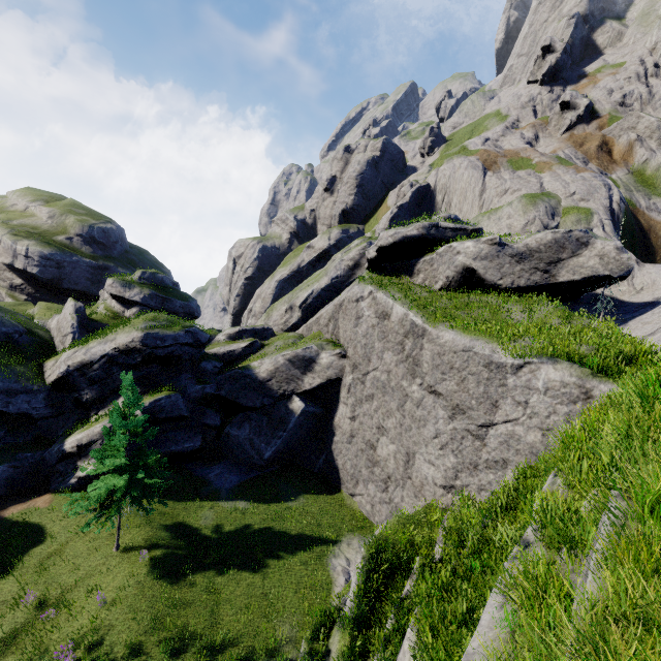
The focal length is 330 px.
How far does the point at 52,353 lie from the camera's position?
28156 mm

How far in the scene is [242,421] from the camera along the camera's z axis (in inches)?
1227

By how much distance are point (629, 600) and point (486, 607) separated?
3.02 m

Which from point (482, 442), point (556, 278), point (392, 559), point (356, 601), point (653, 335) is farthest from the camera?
point (556, 278)

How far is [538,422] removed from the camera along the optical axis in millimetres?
14812

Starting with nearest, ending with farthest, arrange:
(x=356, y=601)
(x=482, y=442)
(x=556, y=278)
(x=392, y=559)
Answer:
1. (x=356, y=601)
2. (x=392, y=559)
3. (x=482, y=442)
4. (x=556, y=278)

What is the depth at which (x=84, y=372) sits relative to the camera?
24844 mm

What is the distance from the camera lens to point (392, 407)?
75.7 feet

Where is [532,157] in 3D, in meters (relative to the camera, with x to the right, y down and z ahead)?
(28.87, -24.73, 47.25)

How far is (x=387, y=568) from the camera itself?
14812 mm

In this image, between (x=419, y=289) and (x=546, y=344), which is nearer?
(x=546, y=344)

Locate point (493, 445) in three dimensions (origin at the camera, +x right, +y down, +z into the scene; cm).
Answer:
(814, 577, 1655)

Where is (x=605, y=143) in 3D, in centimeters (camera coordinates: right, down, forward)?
(4086, -2783, 4906)

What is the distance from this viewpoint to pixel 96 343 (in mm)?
24891

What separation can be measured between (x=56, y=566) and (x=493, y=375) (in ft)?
87.7

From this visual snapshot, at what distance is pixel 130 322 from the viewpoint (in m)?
24.8

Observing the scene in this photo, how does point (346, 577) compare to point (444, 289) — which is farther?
point (444, 289)

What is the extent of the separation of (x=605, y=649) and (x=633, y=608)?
0.52m

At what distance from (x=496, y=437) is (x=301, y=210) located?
64.7 metres

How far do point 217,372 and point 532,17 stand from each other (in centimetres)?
11108

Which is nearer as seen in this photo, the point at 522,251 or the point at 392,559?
the point at 392,559

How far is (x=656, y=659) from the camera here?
9.82 ft

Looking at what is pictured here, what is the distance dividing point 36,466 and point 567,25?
10846 cm
